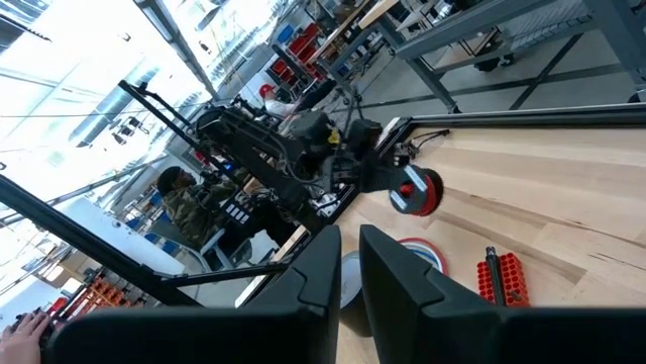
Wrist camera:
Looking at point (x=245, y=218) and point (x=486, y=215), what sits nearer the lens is point (x=486, y=215).
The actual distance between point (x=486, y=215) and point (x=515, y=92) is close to 192 cm.
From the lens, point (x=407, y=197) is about 46 cm away.
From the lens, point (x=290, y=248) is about 90 cm away.
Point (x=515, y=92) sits 201 cm from the camera.
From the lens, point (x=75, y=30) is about 294 cm away.
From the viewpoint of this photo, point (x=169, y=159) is 474 cm away.
